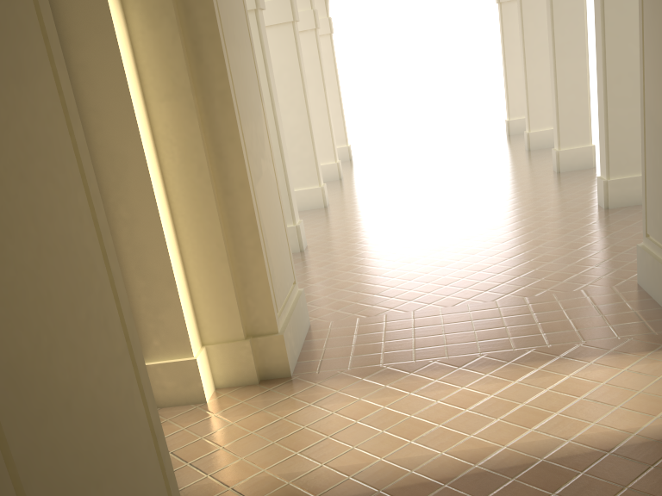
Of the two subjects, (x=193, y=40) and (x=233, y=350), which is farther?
(x=233, y=350)

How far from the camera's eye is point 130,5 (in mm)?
6260

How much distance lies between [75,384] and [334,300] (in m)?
6.25

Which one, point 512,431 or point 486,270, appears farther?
point 486,270

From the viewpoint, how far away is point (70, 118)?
10.9 ft

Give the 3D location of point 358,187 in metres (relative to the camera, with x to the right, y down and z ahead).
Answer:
(0.62, -1.37, 17.72)

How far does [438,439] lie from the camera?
5.29 meters

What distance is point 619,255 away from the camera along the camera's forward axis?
9.04 m

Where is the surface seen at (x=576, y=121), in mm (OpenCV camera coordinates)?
(4704, -2386, 14973)

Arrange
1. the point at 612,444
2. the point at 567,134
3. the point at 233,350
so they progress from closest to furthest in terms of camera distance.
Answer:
the point at 612,444 < the point at 233,350 < the point at 567,134

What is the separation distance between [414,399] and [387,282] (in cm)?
359

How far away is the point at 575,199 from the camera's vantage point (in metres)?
12.5

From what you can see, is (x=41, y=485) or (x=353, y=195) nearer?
(x=41, y=485)

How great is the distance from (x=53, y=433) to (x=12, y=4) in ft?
5.36

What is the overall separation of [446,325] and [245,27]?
11.3 ft

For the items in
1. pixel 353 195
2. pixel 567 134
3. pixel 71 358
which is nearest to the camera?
pixel 71 358

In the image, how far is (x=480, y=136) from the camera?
23634mm

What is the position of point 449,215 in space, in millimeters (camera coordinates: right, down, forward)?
(1994, -527, 12906)

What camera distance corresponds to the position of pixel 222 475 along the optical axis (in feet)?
17.3

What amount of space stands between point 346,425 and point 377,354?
148 cm

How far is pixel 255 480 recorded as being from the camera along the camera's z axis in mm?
5117

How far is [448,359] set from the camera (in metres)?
6.73

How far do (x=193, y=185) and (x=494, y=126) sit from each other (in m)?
20.8
